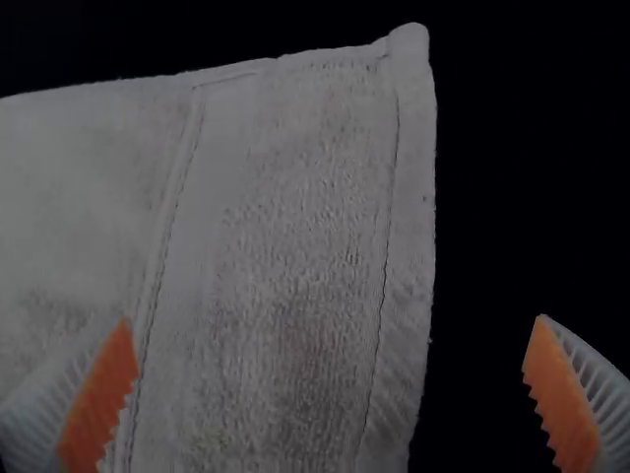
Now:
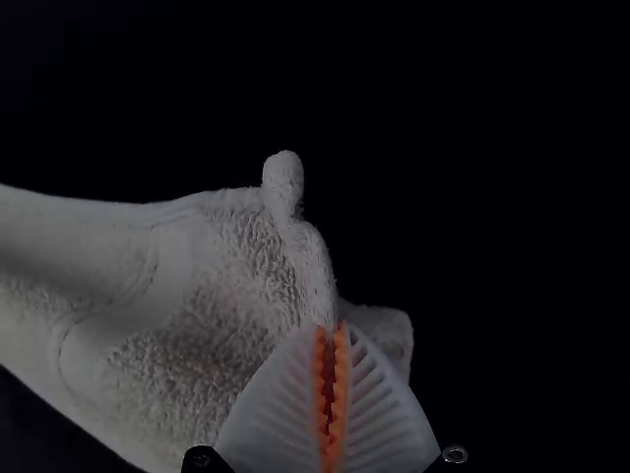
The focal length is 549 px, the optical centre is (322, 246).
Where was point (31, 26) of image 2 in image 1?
out of view
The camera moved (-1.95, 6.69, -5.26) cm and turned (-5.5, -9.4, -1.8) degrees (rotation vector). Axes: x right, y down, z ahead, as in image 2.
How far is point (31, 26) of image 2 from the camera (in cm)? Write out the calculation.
In image 1: out of view, so can't triangulate
Depth by eye ≈ 38.5 cm
